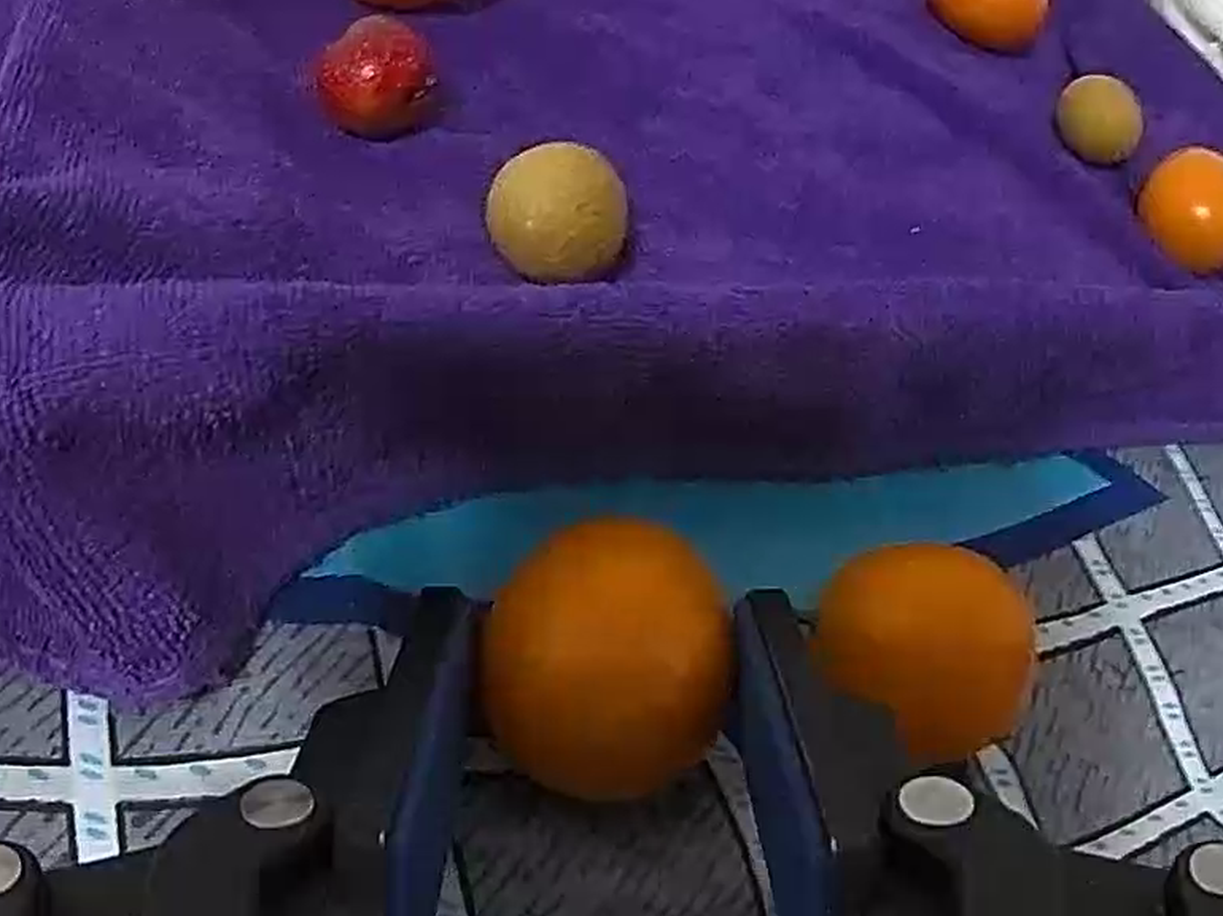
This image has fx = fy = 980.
width of the small red fruit (cm): 2
